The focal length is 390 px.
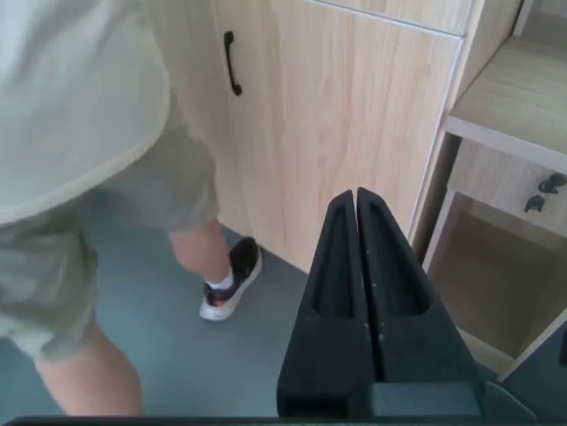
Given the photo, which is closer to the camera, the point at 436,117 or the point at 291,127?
the point at 436,117

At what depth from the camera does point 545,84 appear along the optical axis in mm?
589

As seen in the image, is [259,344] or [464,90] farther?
[259,344]

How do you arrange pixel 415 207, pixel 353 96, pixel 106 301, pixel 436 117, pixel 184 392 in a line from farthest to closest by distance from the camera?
pixel 106 301
pixel 184 392
pixel 415 207
pixel 353 96
pixel 436 117

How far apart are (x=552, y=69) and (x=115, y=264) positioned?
1.151 m

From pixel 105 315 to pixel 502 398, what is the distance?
1051 mm

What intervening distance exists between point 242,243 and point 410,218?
20.71 inches

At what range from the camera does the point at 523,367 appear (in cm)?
95.6

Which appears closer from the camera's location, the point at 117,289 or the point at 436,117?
the point at 436,117

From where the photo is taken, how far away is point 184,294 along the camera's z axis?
1089mm

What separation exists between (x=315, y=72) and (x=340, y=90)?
0.166ft

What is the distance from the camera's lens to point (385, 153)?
658 millimetres

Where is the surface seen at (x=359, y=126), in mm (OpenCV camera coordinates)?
(132, -147, 654)

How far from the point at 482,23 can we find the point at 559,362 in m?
0.929

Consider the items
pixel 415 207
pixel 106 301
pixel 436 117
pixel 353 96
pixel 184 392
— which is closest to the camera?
pixel 436 117

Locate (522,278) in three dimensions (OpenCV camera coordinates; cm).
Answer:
(64.3, 17.7, 97.8)

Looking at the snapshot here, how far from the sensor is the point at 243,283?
1063 mm

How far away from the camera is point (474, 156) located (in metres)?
0.574

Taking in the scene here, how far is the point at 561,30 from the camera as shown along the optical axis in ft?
2.283

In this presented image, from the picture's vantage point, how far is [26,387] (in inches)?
37.82

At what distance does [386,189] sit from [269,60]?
30.9 centimetres

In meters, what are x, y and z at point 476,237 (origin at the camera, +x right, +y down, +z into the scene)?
(0.564, 0.072, 1.077)

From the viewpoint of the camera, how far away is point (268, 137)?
2.642ft
